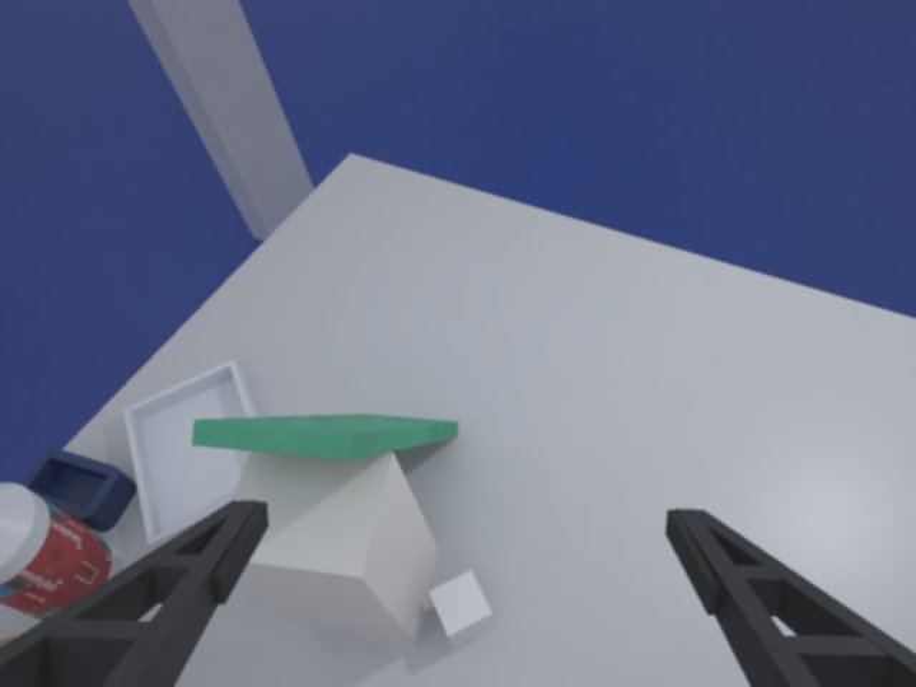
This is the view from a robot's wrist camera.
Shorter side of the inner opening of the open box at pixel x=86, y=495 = 1.1 inches
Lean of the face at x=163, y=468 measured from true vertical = 90°
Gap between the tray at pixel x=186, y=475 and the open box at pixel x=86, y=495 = 0.3 inches
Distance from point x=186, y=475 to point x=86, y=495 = 3.2 inches
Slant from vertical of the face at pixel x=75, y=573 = 0°
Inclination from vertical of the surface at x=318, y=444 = 59°
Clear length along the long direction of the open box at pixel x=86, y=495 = 2.5 inches
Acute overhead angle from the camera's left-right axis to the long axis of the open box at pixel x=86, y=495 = 19°
